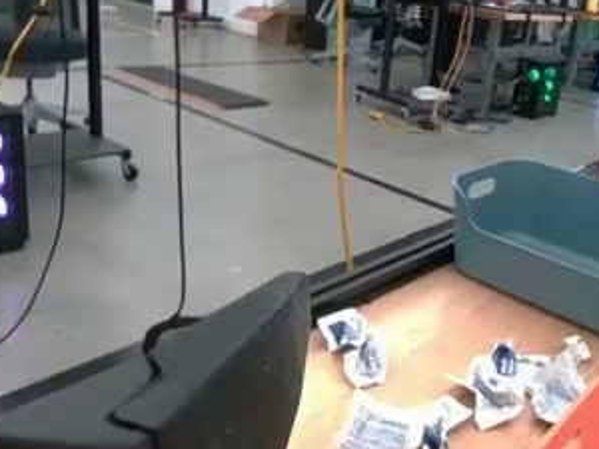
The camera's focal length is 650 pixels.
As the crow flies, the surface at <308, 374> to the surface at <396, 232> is 221cm.
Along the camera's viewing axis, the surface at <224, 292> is 211cm out.
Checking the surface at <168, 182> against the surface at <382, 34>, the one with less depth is the surface at <168, 182>.
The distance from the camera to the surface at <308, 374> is 41cm.
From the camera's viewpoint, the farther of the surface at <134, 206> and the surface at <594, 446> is the surface at <134, 206>.
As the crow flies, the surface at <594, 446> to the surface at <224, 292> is 187cm.
